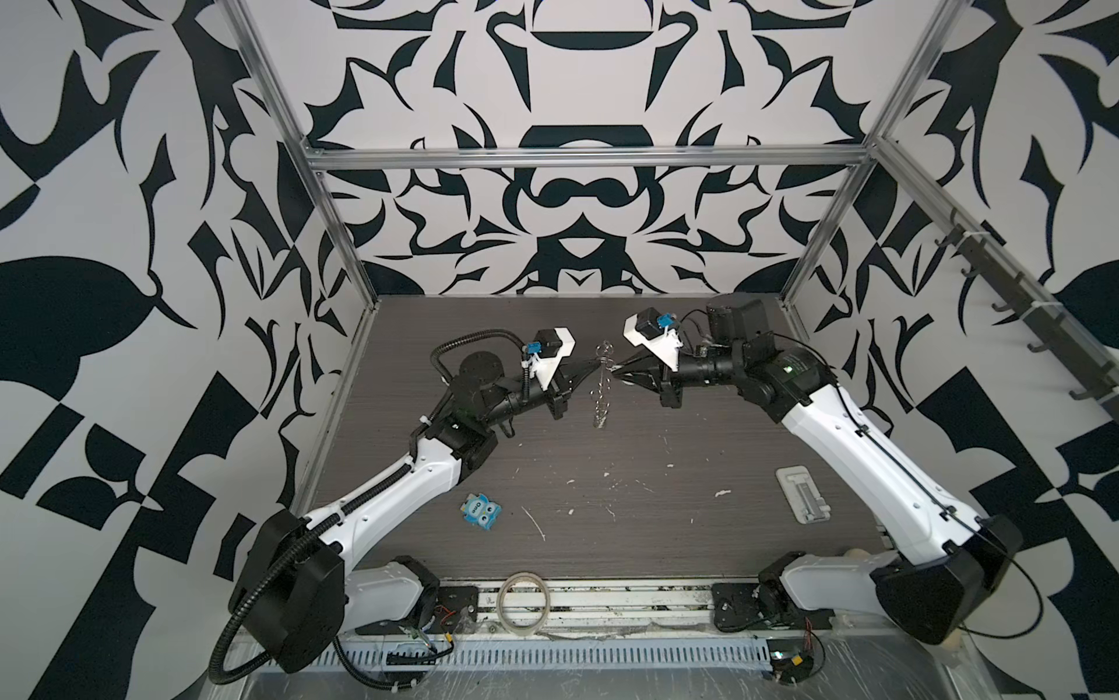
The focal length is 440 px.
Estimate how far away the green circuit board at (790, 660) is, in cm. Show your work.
Opposite edges: (769, 660), (812, 660)
Physical size ≈ 6.8 cm
Size in pixels = 812 − 769 = 43 px
Depth = focal length × physical size ÷ size in pixels = 440 × 6.8 ÷ 43 = 69.6 cm
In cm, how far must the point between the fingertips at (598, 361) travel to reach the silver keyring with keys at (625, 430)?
33.0
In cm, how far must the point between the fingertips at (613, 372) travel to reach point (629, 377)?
2.5
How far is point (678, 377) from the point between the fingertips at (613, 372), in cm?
10.7
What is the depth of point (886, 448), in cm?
45.3
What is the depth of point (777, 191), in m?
1.033
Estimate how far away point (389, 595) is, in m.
0.587
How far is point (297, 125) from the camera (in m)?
0.895
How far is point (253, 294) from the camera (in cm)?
82.0
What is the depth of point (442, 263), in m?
1.183
